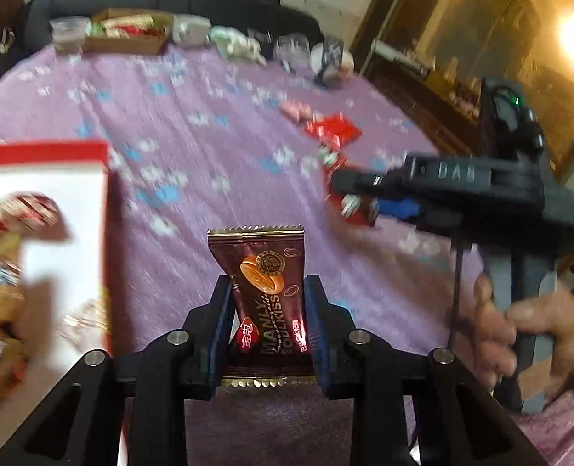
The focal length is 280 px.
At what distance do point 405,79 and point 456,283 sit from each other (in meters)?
1.287

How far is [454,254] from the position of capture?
0.327 metres

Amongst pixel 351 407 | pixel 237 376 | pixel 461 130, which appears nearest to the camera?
pixel 237 376

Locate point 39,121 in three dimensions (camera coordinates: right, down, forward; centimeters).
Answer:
(-26.9, -11.6, 20.2)

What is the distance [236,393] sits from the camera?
0.138 meters

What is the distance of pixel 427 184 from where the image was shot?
5.39 inches

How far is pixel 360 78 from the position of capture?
2.584ft

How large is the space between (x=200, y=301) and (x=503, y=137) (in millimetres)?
223

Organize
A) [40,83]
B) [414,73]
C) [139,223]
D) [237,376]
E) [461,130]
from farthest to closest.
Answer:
[414,73]
[461,130]
[40,83]
[139,223]
[237,376]

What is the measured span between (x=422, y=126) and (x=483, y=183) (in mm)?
1216

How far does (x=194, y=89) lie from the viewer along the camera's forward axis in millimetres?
358

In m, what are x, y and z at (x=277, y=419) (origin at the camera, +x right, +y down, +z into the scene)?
(-0.004, 0.106, 0.135)

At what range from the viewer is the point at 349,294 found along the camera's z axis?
0.728 feet

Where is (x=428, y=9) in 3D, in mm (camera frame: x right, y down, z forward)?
(898, -1315, 1150)

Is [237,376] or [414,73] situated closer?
[237,376]

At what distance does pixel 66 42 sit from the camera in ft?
0.900

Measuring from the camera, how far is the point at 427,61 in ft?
4.203

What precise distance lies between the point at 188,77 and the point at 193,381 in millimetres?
441

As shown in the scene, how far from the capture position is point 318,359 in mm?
77

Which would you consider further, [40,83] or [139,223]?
[40,83]

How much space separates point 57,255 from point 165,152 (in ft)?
0.506

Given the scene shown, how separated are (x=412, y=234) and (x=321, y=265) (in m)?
0.152
